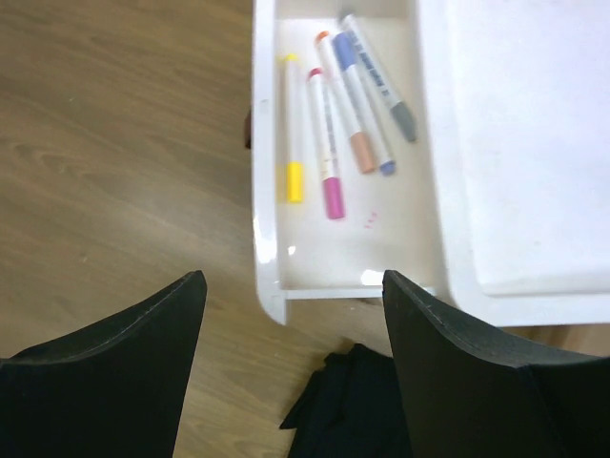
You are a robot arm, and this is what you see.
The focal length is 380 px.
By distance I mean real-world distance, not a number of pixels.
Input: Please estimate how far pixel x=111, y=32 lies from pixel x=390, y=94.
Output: ~40.2 cm
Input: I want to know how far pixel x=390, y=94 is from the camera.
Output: Estimated at 29.9 cm.
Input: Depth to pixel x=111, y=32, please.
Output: Roughly 48.4 cm.
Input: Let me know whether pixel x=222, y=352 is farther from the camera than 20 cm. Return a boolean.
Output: true
